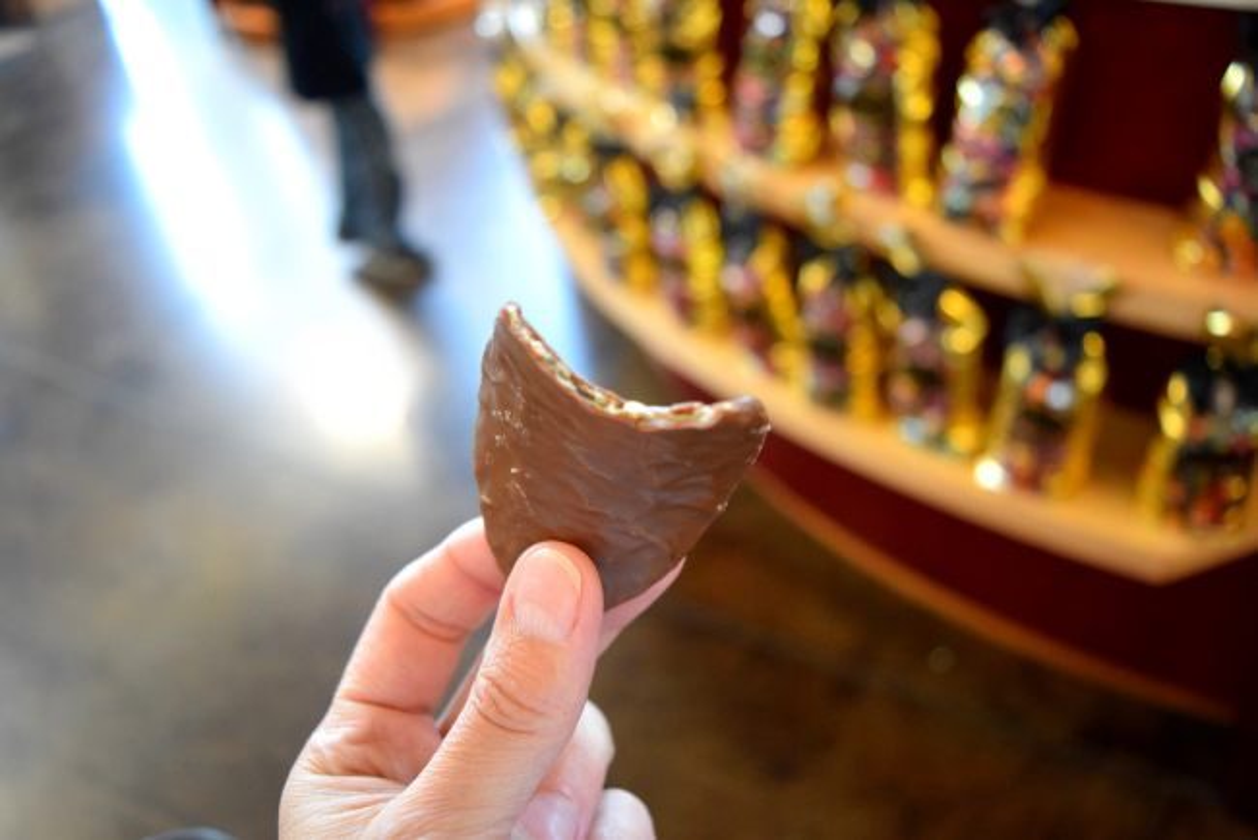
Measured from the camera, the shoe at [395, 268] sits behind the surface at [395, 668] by 9.4 feet.
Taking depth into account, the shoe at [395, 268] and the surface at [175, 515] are 4.2 feet apart.
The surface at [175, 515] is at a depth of 12.9 feet.
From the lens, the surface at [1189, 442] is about 8.8 feet away.
